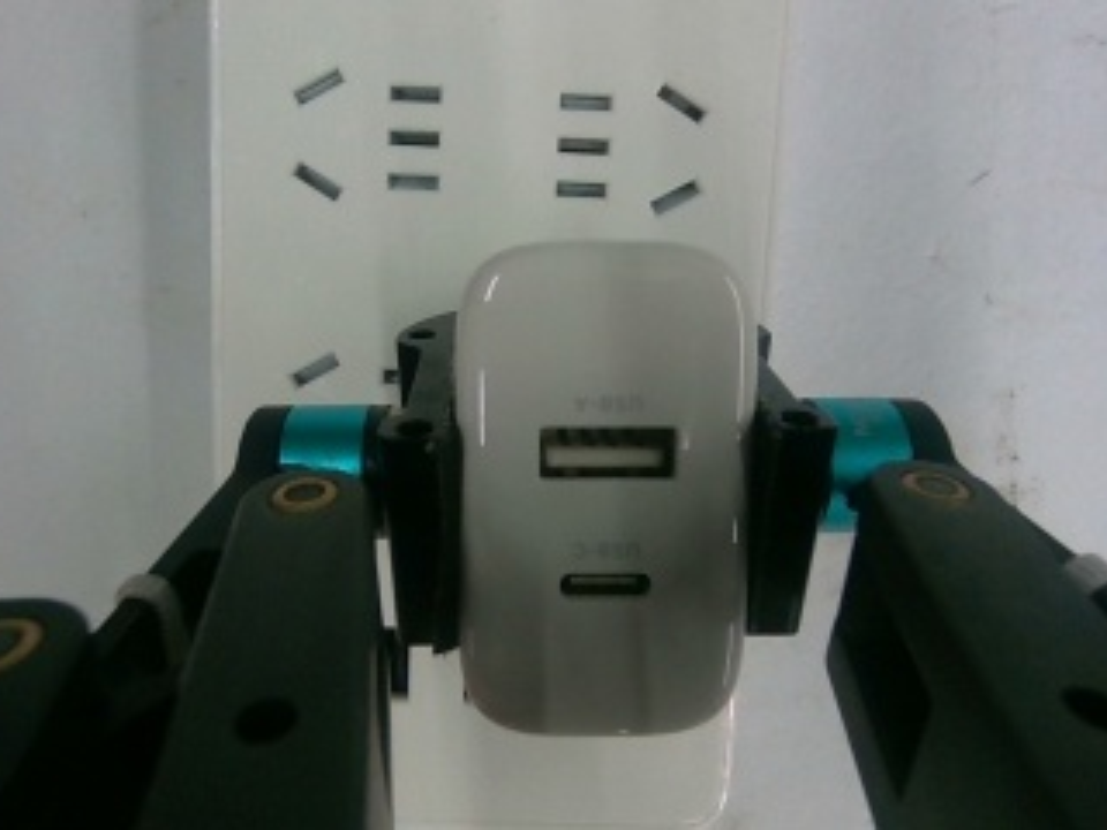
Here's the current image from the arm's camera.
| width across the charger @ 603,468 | 0.03 m |
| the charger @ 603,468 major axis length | 0.06 m |
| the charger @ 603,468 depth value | 0.09 m |
